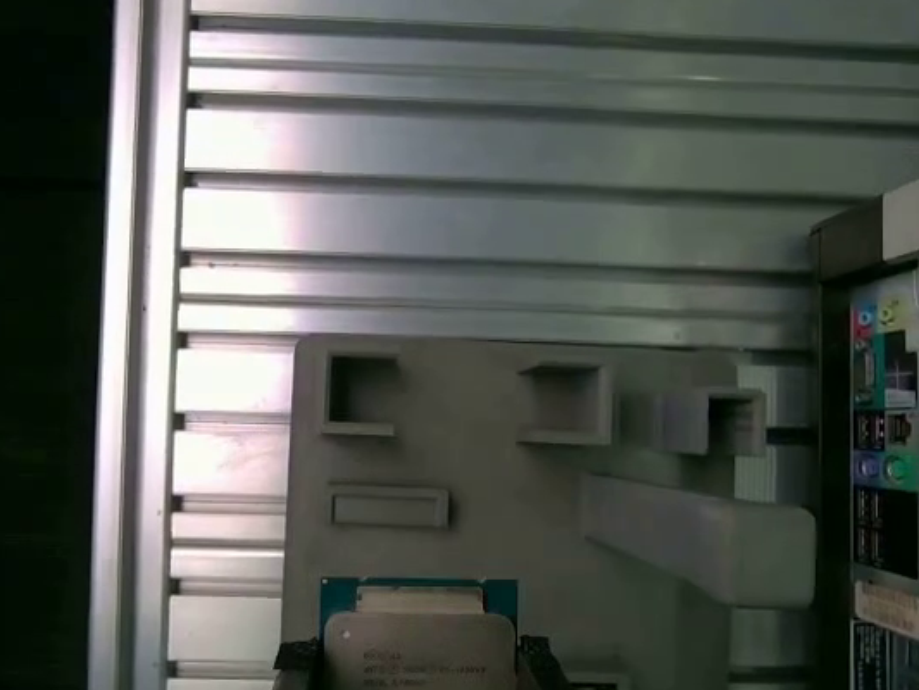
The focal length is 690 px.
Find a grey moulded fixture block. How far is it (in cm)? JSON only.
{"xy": [747, 552], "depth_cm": 19.2}
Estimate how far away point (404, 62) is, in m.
0.34
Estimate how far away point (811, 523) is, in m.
0.19
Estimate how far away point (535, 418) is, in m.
0.33
